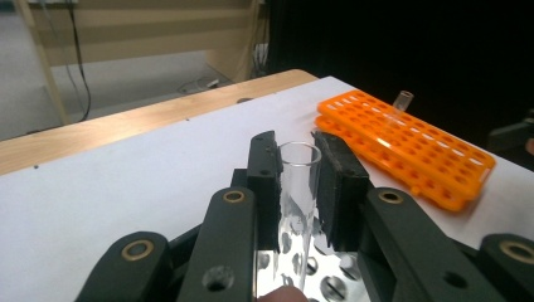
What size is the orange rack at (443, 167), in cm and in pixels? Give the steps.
Actual span ≈ 23.9 cm
Edge pixels: (317, 107), (480, 188)
Apparent span = √((480 - 317)² + (188 - 107)²) = 182 px
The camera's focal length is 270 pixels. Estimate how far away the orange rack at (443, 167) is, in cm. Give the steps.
Distance from the camera = focal length · actual span / apparent span = 270 · 23.9 / 182 = 35.5 cm
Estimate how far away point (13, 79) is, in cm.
174.5
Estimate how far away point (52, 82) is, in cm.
129.8
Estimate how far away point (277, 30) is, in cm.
140.7
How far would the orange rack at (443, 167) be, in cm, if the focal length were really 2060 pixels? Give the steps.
Distance from the camera = focal length · actual span / apparent span = 2060 · 23.9 / 182 = 270.5 cm
